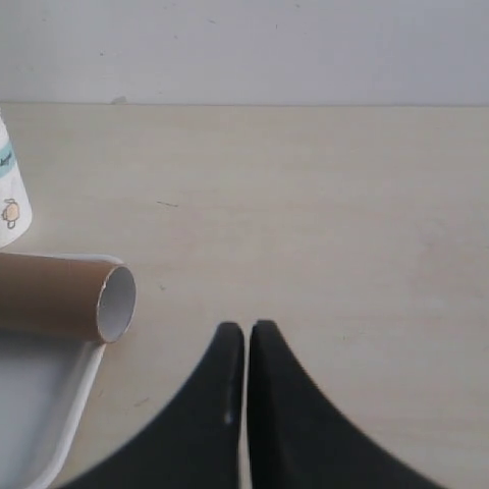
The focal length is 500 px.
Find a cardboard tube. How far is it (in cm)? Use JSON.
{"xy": [82, 300], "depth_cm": 29.5}
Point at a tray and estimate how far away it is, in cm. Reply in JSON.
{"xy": [6, 392], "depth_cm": 31.0}
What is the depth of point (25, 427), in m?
0.292
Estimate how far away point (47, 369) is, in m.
0.324
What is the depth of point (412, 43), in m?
0.595
